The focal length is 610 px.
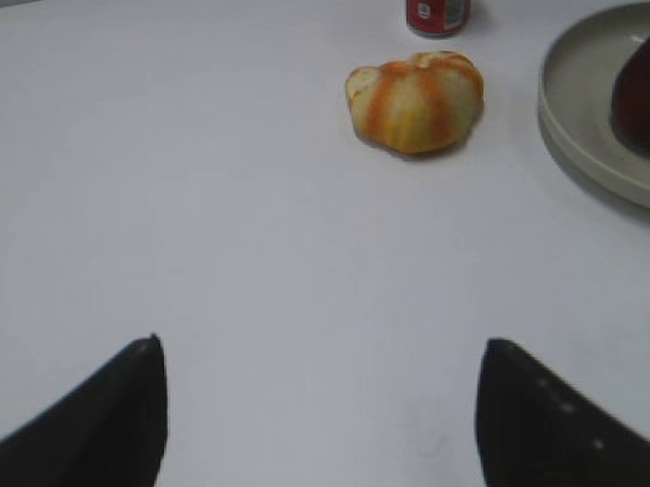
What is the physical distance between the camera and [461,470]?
1.021 ft

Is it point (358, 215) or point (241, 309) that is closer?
point (241, 309)

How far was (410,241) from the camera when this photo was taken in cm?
39.7

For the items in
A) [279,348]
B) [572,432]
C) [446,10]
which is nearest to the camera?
[572,432]

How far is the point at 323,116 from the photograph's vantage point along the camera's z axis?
474 millimetres

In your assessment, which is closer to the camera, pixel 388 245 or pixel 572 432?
pixel 572 432

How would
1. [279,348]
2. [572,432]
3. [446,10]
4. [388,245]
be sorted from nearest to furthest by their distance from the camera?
[572,432] → [279,348] → [388,245] → [446,10]

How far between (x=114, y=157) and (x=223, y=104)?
0.313 feet

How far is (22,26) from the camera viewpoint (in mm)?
584

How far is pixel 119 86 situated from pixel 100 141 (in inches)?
2.61

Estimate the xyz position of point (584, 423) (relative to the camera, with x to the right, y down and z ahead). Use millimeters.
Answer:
(36, 25, 88)

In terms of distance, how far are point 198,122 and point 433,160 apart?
0.19 meters

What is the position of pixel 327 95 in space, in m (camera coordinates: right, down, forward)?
(0.002, -0.120, 0.489)

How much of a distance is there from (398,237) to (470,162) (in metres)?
0.08

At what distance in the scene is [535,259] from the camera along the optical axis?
0.38 meters

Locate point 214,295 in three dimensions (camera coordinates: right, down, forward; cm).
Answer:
(-7.0, 3.3, 38.5)

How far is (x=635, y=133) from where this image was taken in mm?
409

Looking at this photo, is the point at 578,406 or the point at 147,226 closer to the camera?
the point at 578,406

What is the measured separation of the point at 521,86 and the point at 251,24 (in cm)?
24.6

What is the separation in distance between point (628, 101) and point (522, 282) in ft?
0.47

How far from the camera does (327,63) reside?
0.51m

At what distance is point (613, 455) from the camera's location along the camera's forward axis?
0.08 m

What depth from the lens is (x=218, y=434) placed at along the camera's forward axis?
13.08 inches
